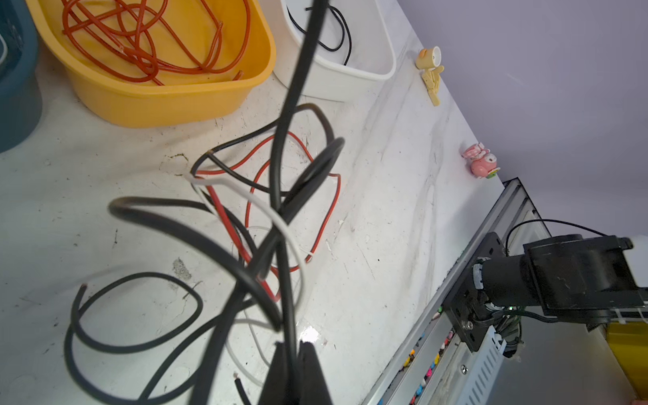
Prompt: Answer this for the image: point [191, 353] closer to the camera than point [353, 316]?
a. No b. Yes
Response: b

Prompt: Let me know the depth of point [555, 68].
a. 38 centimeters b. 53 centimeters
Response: b

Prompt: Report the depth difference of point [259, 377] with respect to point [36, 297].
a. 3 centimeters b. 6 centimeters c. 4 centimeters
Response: b

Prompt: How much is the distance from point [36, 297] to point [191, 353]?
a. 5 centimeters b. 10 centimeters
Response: b

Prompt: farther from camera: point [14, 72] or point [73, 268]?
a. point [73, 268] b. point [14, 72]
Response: a

